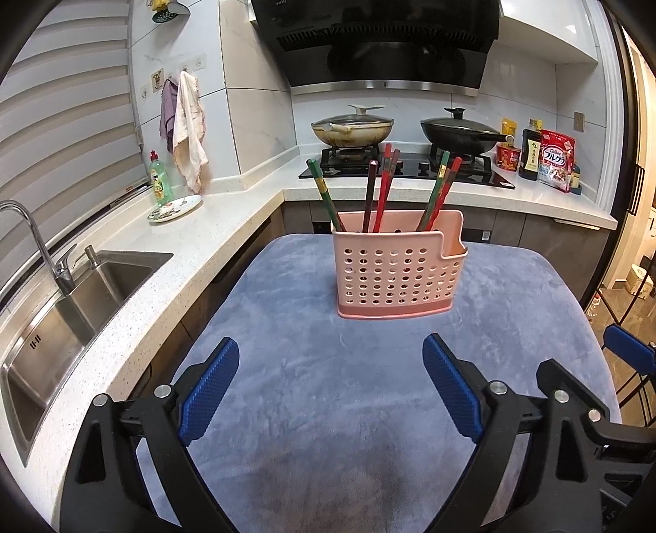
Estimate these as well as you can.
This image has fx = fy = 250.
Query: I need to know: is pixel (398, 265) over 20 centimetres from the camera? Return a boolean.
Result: true
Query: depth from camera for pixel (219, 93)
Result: It's roughly 59.5 centimetres from the lens.
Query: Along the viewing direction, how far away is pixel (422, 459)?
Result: Depth: 19.4 centimetres.
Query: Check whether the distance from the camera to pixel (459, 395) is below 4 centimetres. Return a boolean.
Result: false
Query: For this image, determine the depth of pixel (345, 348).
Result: The camera is 33.1 centimetres from pixel (345, 348).
